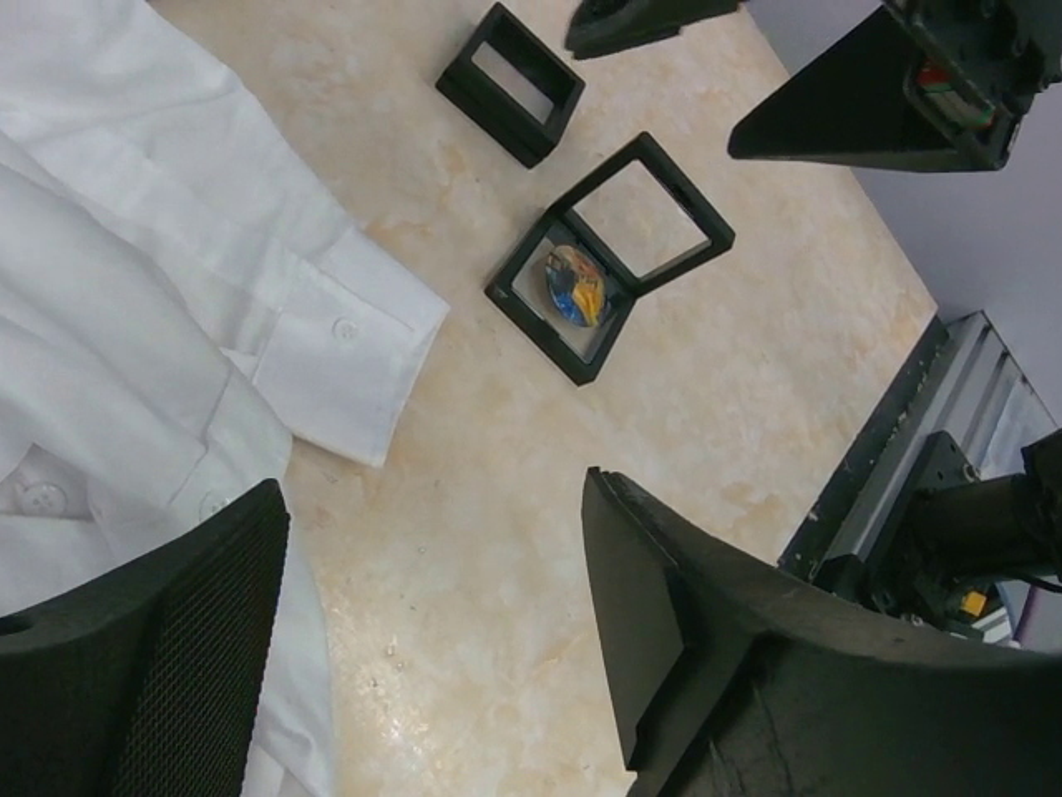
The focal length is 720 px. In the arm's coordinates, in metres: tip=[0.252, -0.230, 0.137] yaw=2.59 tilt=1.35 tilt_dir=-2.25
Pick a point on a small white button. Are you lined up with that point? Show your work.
Small white button: at (42, 497)
Spot straight below the gripper: (267, 588)
Offset right in the picture ≈ -0.073 m
Offset up in the picture ≈ 0.013 m
Picture right, in the arm's axes = (cos(yaw), sin(yaw)) = (cos(2.59), sin(2.59)) = (-0.852, 0.524)
Picture up, in the arm's axes = (-sin(yaw), cos(yaw)) = (-0.524, -0.852)
Move = offset right · picture right + offset up · picture up = -0.073 · (-0.852, 0.524) + 0.013 · (-0.524, -0.852) = (0.055, -0.049) m
Goal = tip + move = (0.252, -0.230) + (0.055, -0.049) = (0.307, -0.279) m
Length of the move = √(0.055² + (-0.049)²) = 0.074 m
Lined up (within 0.02 m)? 0.074 ≥ 0.02, so no
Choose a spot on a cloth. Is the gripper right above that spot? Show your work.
Cloth: at (62, 291)
Spot straight below the gripper: (267, 588)
Offset right in the picture ≈ -0.080 m
Offset up in the picture ≈ 0.057 m
Picture right, in the arm's axes = (cos(yaw), sin(yaw)) = (cos(2.59), sin(2.59)) = (-0.852, 0.524)
Picture up, in the arm's axes = (-sin(yaw), cos(yaw)) = (-0.524, -0.852)
Move = offset right · picture right + offset up · picture up = -0.080 · (-0.852, 0.524) + 0.057 · (-0.524, -0.852) = (0.038, -0.090) m
Goal = tip + move = (0.252, -0.230) + (0.038, -0.090) = (0.290, -0.320) m
Length of the move = √(0.038² + (-0.090)²) = 0.098 m
Lined up (within 0.02 m)? 0.098 ≥ 0.02, so no
